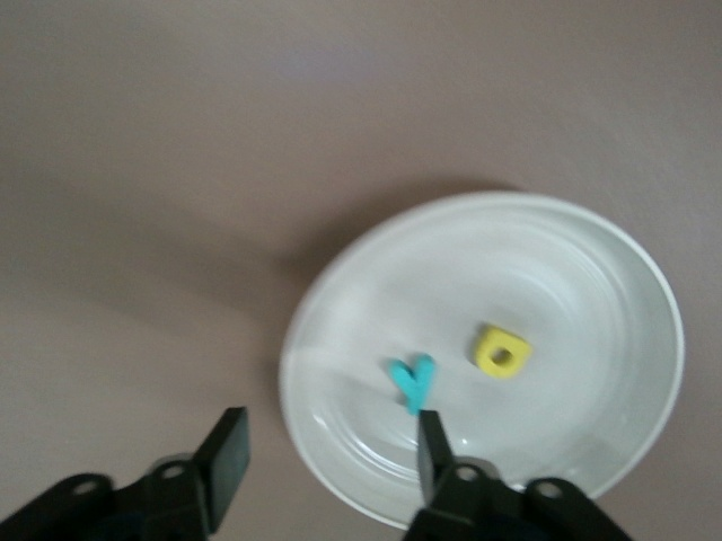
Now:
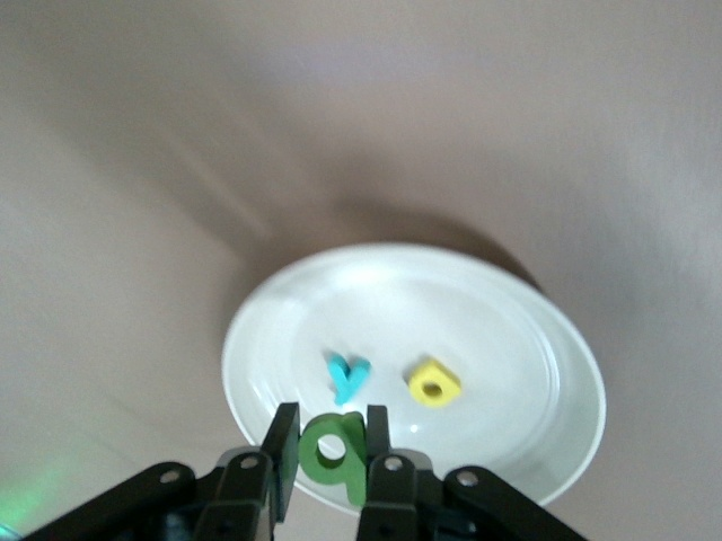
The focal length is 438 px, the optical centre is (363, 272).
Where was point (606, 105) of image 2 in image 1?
[557, 24]
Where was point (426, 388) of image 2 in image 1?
[495, 358]
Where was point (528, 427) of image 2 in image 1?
[606, 362]
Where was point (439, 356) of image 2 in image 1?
[495, 320]
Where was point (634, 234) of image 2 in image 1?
[626, 131]
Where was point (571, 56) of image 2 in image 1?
out of view
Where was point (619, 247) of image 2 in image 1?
[618, 147]
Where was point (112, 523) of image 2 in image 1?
on the gripper
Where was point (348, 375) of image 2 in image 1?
[413, 376]
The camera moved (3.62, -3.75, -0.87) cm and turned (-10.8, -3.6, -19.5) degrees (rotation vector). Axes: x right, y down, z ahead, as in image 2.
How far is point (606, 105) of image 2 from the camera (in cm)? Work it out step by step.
In image 1: (557, 24)
Lens distortion: small
Corrected for the turn = (557, 24) rotated by (10.8, 3.6, 19.5) degrees = (718, -8)
Parallax in y = -8 - 105 = -113 px
Pixels from centre = -8 - 272 = -280 px
Depth = (focal length * move down - pixels from centre * move ahead) / parallax = (438 * (-3.75) - (-280) * (-0.87)) / (-113) = (-1642.5 - 243.6) / (-113) = -1886.1 / (-113) = 16.7 cm
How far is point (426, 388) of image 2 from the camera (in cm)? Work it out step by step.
In image 1: (495, 358)
Lens distortion: small
Corrected for the turn = (495, 358) rotated by (10.8, 3.6, 19.5) degrees = (499, 320)
Parallax in x = 499 - 426 = 73 px
Pixels from centre = 499 - 363 = 136 px
Depth = (focal length * move right - pixels from centre * move ahead) / parallax = (438 * 3.62 - 136 * (-0.87)) / 73 = (1585.56 - (-118.32)) / 73 = 1703.88 / 73 = 23.3 cm
